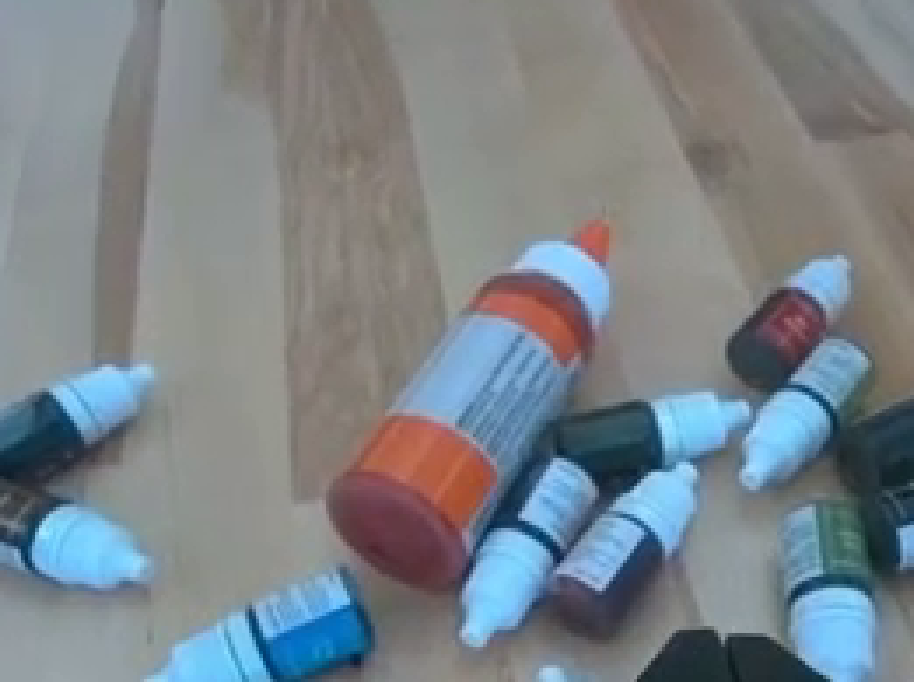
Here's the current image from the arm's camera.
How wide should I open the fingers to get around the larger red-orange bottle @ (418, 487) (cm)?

I'd say 3.2 cm.

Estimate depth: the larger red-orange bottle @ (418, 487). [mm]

Roughly 245 mm.

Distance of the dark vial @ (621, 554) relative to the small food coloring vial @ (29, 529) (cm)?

Roughly 13.6 cm.

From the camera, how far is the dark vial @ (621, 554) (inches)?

I'd estimate 9.8 in.

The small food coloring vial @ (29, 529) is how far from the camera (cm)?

Approximately 26.0 cm.

